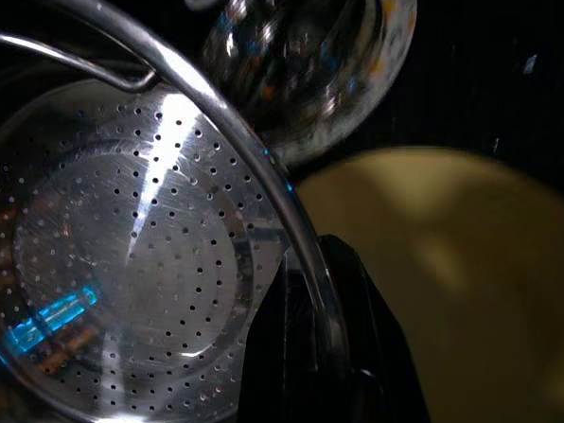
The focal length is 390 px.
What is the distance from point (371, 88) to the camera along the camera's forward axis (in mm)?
275

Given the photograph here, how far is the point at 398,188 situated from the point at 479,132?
0.059m

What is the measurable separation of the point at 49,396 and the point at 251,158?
17.3 cm

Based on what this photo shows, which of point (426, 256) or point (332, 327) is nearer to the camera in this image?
point (332, 327)

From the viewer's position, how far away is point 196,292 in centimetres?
14.9

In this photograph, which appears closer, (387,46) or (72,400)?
(72,400)

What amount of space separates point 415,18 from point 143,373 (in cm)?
28.1

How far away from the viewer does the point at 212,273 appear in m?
0.147

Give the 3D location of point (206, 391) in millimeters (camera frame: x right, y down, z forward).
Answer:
(-31, 73, 158)

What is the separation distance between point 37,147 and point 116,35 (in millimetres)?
112

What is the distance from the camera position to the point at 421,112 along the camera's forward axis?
248 mm

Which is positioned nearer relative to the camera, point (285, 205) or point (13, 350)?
point (285, 205)

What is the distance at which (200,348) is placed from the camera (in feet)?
0.506

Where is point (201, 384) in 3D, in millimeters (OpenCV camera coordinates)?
(-33, 71, 159)

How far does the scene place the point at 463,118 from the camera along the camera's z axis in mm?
229

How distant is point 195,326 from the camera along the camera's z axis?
0.498 feet

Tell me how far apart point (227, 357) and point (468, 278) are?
0.124 meters

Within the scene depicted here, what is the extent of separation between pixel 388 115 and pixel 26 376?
0.832 feet

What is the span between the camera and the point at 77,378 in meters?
0.172

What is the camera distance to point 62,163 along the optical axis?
15.3 cm

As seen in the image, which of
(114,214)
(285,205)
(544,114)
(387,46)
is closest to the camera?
(285,205)

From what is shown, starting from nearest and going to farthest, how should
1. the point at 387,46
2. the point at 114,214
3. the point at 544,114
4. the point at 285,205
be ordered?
the point at 285,205 < the point at 114,214 < the point at 544,114 < the point at 387,46

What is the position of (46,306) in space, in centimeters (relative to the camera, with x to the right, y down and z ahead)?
(-10.2, 4.1, 16.7)
